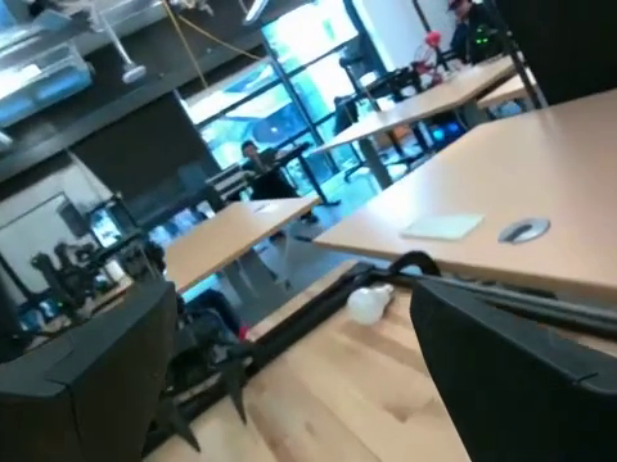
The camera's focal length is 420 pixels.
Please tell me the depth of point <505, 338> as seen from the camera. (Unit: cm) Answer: 7.5
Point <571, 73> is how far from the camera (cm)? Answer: 122.7
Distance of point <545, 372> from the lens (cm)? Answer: 6.7
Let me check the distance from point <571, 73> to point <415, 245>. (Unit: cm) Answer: 77.1
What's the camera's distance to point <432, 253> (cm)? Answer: 81.3
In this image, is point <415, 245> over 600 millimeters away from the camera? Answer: yes
